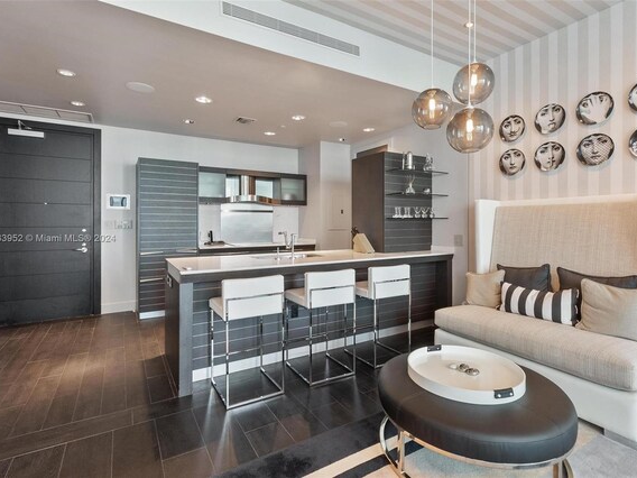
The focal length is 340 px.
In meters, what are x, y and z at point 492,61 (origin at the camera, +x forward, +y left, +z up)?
(3.80, -1.99, 2.03)

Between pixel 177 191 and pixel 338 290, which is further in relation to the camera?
pixel 177 191

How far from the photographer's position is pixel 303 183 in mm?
6327

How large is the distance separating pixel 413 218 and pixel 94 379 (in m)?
3.70

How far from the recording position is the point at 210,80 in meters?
3.39

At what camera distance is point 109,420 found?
2.29 meters

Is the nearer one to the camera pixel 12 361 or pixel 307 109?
pixel 12 361

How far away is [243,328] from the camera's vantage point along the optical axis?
10.1 ft

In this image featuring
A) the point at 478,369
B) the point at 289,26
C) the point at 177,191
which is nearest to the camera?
the point at 478,369

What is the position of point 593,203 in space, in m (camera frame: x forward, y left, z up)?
(2.84, -2.37, 0.30)

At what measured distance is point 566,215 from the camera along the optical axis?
9.87 feet

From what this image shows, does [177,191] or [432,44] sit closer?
[432,44]

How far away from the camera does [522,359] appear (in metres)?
2.53

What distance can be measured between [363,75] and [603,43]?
2.09m

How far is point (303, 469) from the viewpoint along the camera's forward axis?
1.79 meters

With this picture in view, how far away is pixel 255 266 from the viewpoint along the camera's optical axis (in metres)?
2.87

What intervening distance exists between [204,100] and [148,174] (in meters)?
1.53

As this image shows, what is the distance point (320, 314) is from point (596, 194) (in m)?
2.77

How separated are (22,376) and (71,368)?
32cm

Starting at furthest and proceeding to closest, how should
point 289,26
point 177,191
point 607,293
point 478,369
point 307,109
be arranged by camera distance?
point 177,191, point 307,109, point 289,26, point 607,293, point 478,369

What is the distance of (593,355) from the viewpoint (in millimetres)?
2046

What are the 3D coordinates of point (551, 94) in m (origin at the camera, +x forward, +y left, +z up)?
(3.27, -2.30, 1.42)

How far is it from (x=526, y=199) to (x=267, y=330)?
2969 mm
